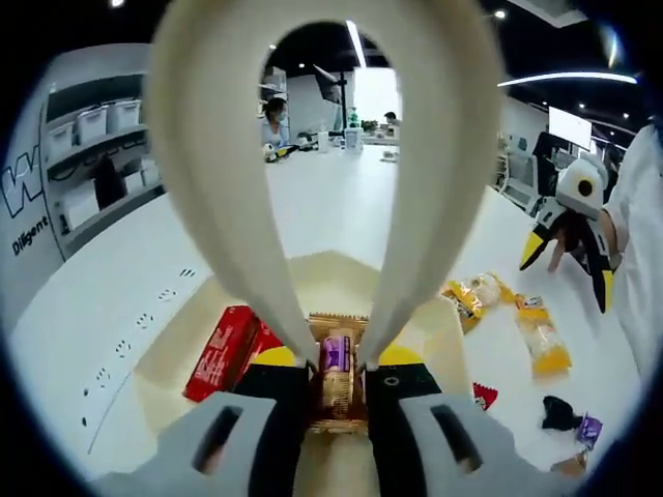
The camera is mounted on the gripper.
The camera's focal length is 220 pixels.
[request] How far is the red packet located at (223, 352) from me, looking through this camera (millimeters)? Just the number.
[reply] 114
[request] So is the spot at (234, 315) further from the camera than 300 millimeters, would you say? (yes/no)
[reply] No.
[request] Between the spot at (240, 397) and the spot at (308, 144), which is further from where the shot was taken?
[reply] spot at (308, 144)
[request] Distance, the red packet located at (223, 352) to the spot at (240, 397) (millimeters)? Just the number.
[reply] 70
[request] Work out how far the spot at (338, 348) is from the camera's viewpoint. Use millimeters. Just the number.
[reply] 108
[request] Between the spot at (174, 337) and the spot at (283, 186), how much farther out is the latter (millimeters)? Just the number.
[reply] 403
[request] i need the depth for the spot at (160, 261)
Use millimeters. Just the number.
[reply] 240
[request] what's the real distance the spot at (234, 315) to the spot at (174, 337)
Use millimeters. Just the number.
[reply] 51
